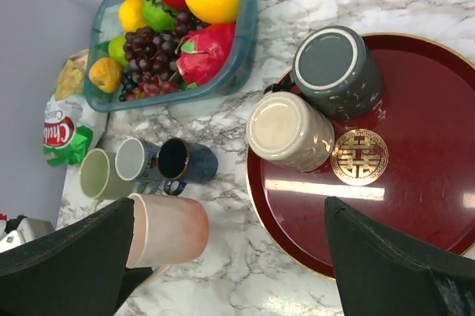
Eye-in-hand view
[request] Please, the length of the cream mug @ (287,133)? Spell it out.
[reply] Eleven centimetres.
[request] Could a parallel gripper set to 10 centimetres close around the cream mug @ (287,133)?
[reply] Yes.
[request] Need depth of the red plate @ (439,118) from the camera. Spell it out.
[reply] Thirty-seven centimetres.
